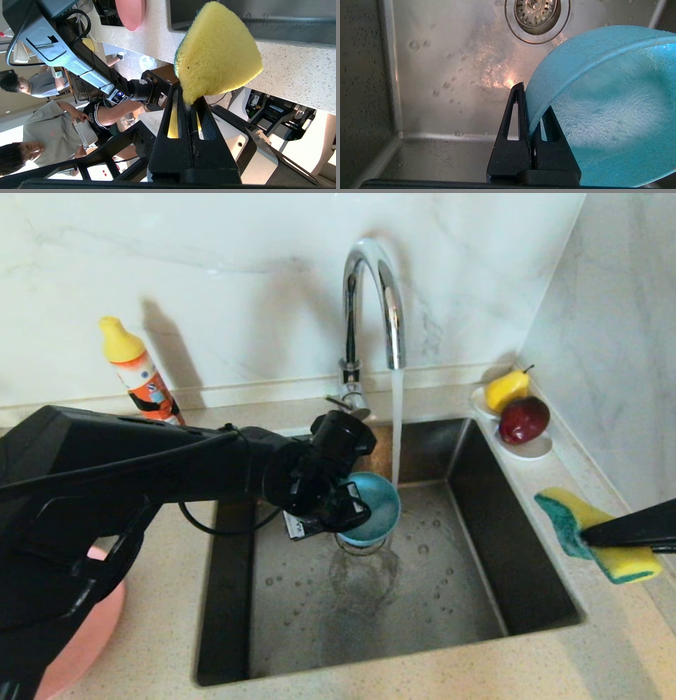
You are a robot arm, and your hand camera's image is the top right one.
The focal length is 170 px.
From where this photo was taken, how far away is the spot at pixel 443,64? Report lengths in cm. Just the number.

30.7

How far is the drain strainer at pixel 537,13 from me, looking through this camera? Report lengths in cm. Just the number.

30.3

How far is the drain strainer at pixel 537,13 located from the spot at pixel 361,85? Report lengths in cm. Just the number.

29.2

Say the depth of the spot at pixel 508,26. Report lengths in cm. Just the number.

30.3

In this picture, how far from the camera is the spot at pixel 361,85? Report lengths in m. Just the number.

0.225

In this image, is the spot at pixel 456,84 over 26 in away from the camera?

No

